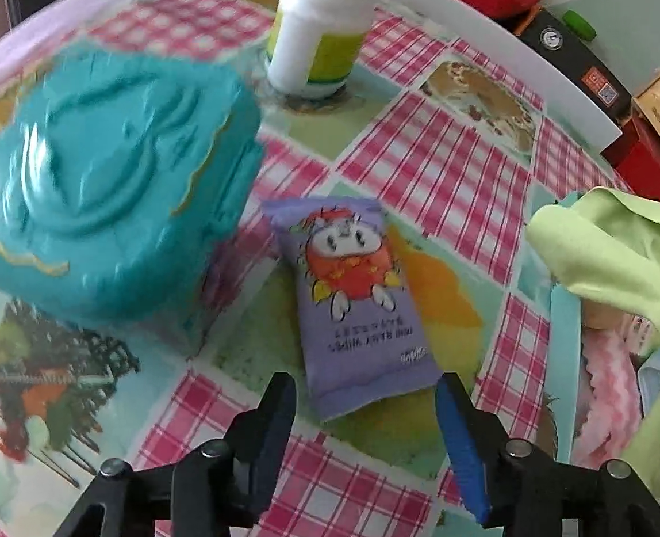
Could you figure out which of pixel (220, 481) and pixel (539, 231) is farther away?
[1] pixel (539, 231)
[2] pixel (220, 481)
1
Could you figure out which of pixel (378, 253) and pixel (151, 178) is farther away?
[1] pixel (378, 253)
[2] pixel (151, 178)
1
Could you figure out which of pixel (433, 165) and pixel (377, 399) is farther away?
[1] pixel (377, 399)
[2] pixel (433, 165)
2
